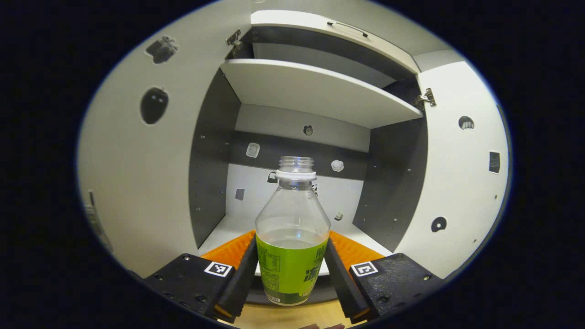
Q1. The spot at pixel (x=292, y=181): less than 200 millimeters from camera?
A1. yes

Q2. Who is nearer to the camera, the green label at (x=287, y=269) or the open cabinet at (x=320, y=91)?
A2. green label

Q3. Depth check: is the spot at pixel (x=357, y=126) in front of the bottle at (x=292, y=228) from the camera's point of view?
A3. no

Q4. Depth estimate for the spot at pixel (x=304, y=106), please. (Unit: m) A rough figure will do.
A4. 0.40

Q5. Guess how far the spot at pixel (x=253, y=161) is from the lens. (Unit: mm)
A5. 426

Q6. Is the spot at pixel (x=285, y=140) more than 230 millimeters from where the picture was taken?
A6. yes

